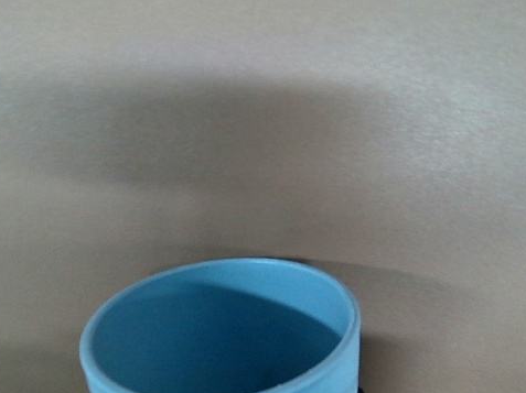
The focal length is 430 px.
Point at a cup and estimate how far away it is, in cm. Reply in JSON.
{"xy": [219, 363], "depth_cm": 16.0}
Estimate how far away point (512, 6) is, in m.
0.120
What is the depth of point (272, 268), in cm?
14.6
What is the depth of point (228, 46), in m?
0.131
